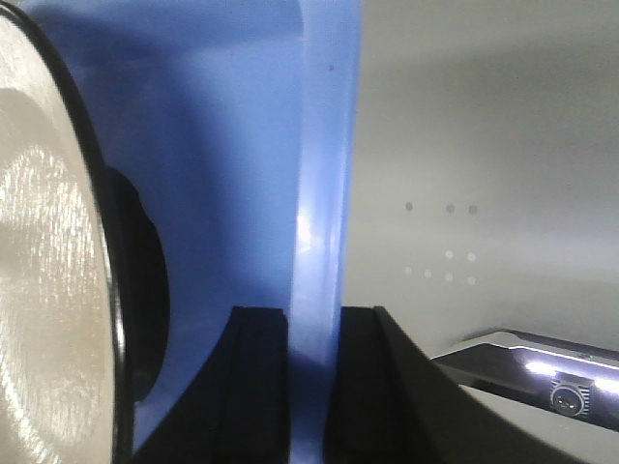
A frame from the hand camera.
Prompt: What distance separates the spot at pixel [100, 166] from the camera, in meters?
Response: 0.11

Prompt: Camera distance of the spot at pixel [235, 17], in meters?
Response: 0.16

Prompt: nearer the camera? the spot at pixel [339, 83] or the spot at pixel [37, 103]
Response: spot at pixel [339, 83]

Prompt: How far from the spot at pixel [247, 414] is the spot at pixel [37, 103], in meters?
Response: 0.13

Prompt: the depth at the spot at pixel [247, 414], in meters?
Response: 0.07

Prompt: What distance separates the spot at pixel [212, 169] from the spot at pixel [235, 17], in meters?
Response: 0.06

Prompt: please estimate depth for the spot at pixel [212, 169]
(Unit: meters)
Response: 0.19

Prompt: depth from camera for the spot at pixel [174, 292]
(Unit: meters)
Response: 0.21

